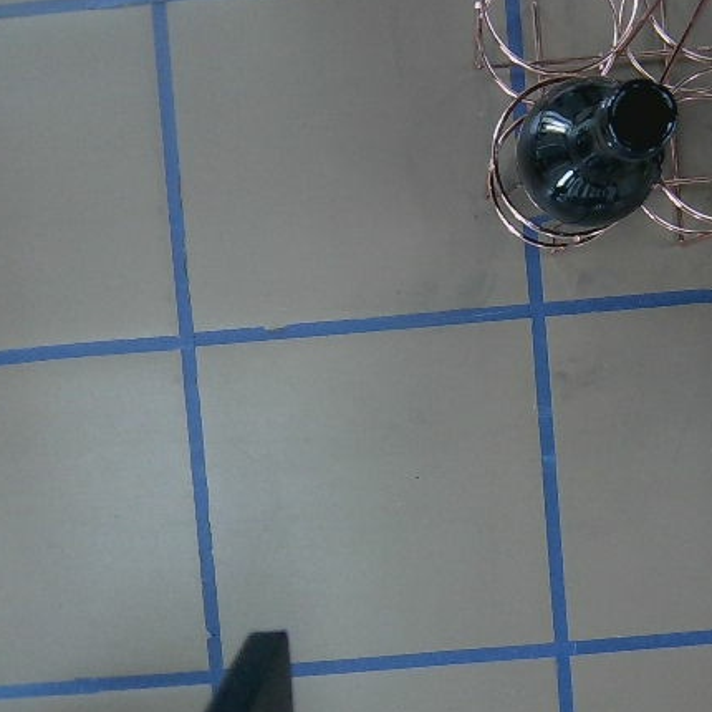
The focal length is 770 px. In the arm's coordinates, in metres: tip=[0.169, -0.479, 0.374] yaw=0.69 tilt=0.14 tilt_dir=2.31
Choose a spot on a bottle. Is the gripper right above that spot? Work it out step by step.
Bottle: pixel (593, 178)
Where the gripper would land: (486, 458)
Offset right in the image ≈ 0.049 m
Offset up in the image ≈ 0.145 m
Image right, in the arm's axes = (cos(yaw), sin(yaw)) = (cos(0.69), sin(0.69)) = (0.771, 0.637)
Image up, in the arm's axes = (-sin(yaw), cos(yaw)) = (-0.637, 0.771)
Move = offset right × image right + offset up × image up = 0.049 × (0.771, 0.637) + 0.145 × (-0.637, 0.771) = (-0.055, 0.143) m
New position = tip + move = (0.169, -0.479) + (-0.055, 0.143) = (0.114, -0.336) m
Distance to move = √((-0.055)² + 0.143²) = 0.153 m
Lined up (within 0.02 m)? 0.153 ≥ 0.02, so no
